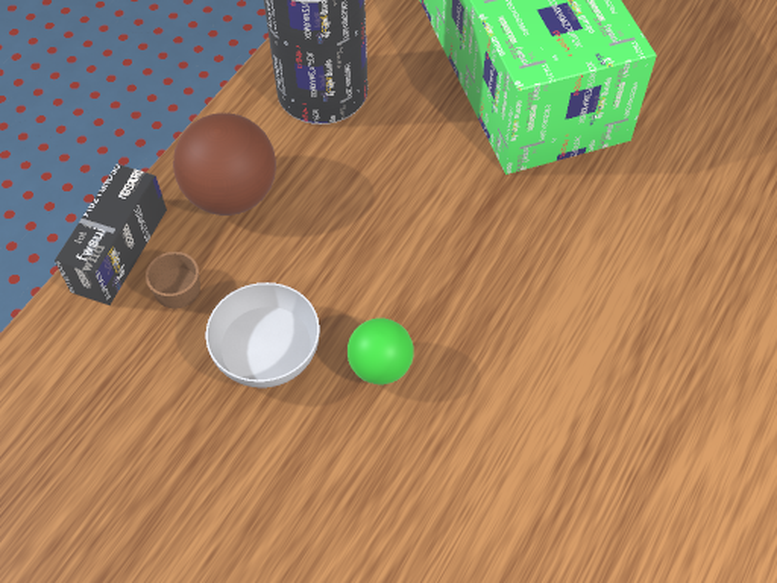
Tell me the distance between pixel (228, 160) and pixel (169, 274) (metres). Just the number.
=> 0.085
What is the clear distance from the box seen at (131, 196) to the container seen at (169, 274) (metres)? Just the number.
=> 0.018
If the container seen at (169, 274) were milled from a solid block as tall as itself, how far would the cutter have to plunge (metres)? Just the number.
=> 0.014
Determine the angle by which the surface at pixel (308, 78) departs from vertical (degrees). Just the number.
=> 0
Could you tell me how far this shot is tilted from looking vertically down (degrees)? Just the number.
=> 32
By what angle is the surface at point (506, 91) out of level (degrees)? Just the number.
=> 90
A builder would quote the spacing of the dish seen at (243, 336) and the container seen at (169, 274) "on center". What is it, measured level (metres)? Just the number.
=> 0.075
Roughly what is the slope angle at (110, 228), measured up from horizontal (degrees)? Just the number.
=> 1
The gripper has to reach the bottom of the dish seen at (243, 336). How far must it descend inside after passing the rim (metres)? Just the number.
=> 0.018
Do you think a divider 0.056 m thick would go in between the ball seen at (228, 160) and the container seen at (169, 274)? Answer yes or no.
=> no
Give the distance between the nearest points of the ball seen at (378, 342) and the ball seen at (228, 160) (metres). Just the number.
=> 0.114
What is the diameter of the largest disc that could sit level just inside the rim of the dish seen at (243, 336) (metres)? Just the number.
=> 0.066
